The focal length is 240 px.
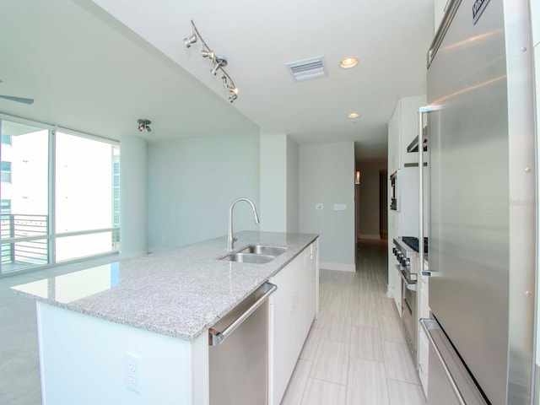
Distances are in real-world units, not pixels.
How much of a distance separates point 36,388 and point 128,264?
4.03ft

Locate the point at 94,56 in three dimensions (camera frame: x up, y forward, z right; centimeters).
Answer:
(145, 235, -175)

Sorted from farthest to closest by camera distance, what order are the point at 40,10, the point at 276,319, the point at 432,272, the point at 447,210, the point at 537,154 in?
1. the point at 40,10
2. the point at 276,319
3. the point at 432,272
4. the point at 447,210
5. the point at 537,154

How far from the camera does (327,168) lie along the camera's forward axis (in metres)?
4.81

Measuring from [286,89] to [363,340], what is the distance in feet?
8.63

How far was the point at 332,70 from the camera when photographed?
82.0 inches

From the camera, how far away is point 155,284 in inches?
45.1

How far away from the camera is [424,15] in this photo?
1460 mm

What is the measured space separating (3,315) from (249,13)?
4.04m

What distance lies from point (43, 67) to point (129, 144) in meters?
2.88

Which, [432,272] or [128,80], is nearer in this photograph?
[432,272]

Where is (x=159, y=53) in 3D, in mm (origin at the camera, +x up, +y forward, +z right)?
(1453, 2293, -1082)

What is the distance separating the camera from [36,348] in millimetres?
2146

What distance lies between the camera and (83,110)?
3.88m

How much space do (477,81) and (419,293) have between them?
154 centimetres

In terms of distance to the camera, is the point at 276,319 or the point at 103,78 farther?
the point at 103,78

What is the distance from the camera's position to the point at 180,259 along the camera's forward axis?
5.39 ft

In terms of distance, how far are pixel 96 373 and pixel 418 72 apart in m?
2.98

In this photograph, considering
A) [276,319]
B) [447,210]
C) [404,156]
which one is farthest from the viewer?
[404,156]

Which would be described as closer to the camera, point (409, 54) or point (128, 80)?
point (409, 54)

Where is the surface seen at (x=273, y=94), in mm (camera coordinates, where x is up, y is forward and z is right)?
(1174, 2564, 41)

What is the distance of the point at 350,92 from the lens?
99.3 inches

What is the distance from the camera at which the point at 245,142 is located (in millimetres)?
5145
